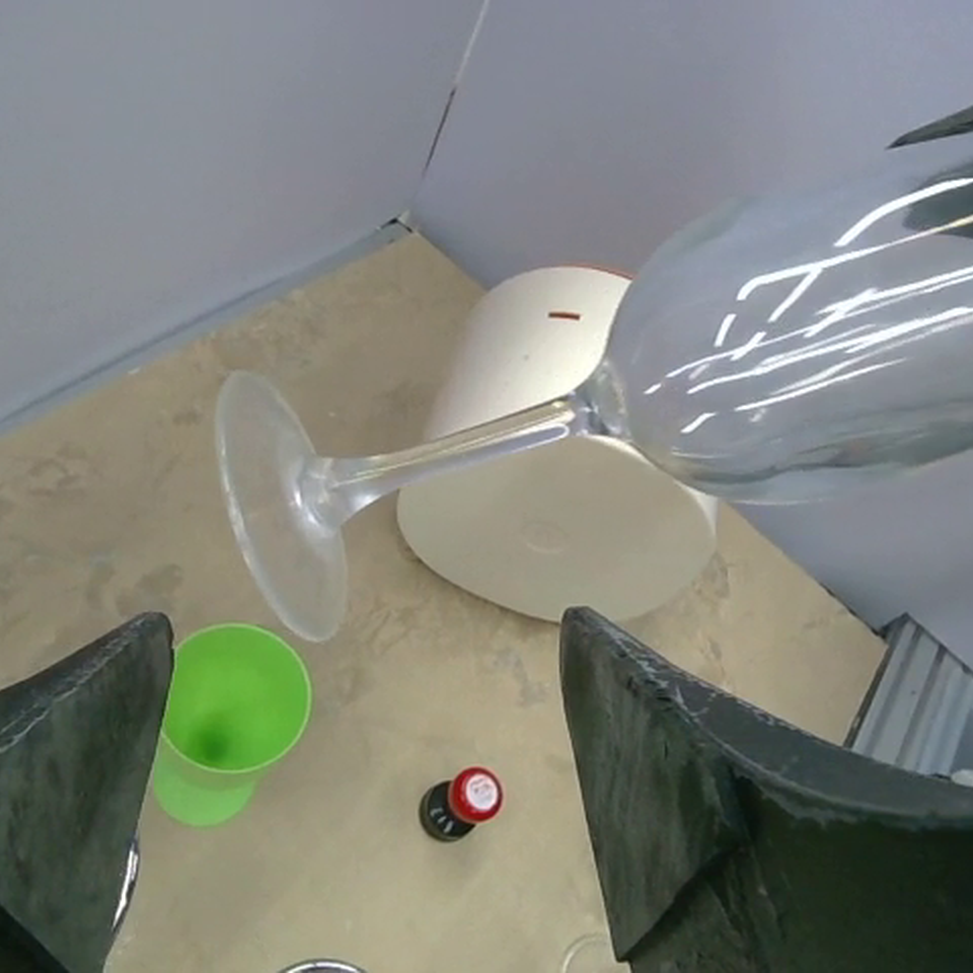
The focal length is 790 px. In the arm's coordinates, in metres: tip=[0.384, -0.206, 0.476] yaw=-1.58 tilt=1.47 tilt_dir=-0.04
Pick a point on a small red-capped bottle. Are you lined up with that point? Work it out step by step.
Small red-capped bottle: pixel (463, 801)
Where the gripper would land if lowered vertically: (186, 936)
Error right in the picture: about 0.164 m
Error up in the picture: about 0.077 m
Picture right, in the arm's axes = (cos(yaw), sin(yaw)) = (cos(-1.58), sin(-1.58)) = (-0.009, -1.000)
Picture up, in the arm's axes = (-sin(yaw), cos(yaw)) = (1.000, -0.009)
Move = error right * picture right + error up * picture up = 0.164 * (-0.009, -1.000) + 0.077 * (1.000, -0.009) = (0.076, -0.165) m
Goal = tip + move = (0.384, -0.206) + (0.076, -0.165) = (0.460, -0.371) m
Length of the move = sqrt(0.076^2 + (-0.165)^2) = 0.182 m
Lined up (within 0.02 m)? 0.182 >= 0.02, so no
